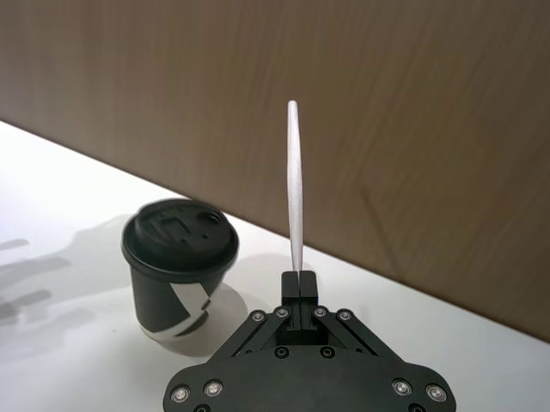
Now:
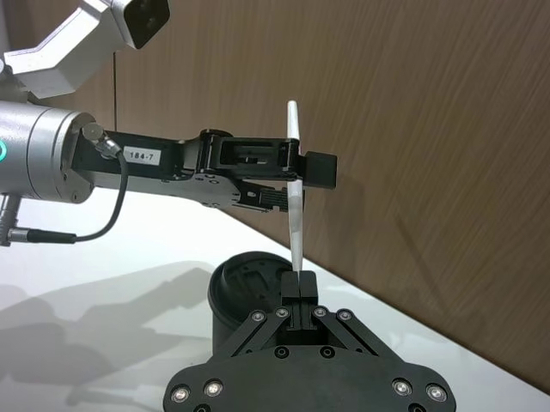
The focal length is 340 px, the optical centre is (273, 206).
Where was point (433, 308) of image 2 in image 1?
[354, 244]
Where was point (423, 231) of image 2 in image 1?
[339, 170]
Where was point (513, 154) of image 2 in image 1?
[412, 84]
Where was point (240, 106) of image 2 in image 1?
[138, 54]
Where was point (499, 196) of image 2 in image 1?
[403, 126]
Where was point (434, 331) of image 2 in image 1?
[356, 266]
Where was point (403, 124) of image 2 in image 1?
[312, 61]
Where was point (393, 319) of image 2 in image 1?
[319, 260]
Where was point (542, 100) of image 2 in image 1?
[432, 30]
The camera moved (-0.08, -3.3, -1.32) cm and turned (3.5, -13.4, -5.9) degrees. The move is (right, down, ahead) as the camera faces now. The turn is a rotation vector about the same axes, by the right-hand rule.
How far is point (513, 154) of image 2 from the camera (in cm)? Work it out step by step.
Match in image 1: (412, 84)
Lens distortion: small
With the camera's turn undone = (412, 84) rotated by (-3.5, 13.4, 5.9) degrees = (525, 113)
Disparity in y = 113 - 154 = -41 px
Pixels from centre = 113 - 206 = -93 px
Depth = (focal length * move down - pixels from centre * move ahead) / disparity = (340 * (-3.3) - (-93) * (-1.32)) / (-41) = (-1122 - 122.76) / (-41) = -1244.76 / (-41) = 30.4 cm
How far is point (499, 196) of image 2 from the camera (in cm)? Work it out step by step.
Match in image 1: (403, 126)
Lens distortion: small
With the camera's turn undone = (403, 126) rotated by (-3.5, 13.4, 5.9) degrees = (511, 158)
Disparity in y = 158 - 196 = -38 px
Pixels from centre = 158 - 206 = -48 px
Depth = (focal length * move down - pixels from centre * move ahead) / disparity = (340 * (-3.3) - (-48) * (-1.32)) / (-38) = (-1122 - 63.36) / (-38) = -1185.36 / (-38) = 31.2 cm
